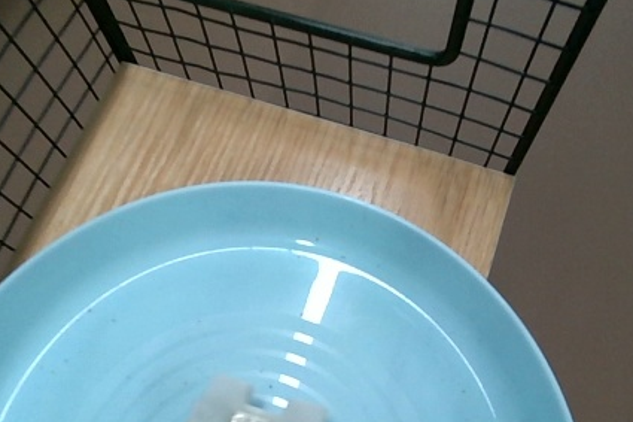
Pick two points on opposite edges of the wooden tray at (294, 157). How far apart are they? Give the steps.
Actual span ≈ 15.4 cm
Edge pixels: (68, 162), (506, 175)
Span in pixels = √((506 - 68)² + (175 - 162)²) = 438 px
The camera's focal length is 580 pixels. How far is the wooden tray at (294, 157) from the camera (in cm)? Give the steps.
Distance = focal length × actual span / span in pixels = 580 × 15.4 / 438 = 20.4 cm
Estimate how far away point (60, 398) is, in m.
0.17
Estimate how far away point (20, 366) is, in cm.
17.2
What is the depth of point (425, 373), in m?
0.18
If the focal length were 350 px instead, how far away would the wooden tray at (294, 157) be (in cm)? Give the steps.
Distance = focal length × actual span / span in pixels = 350 × 15.4 / 438 = 12.3 cm
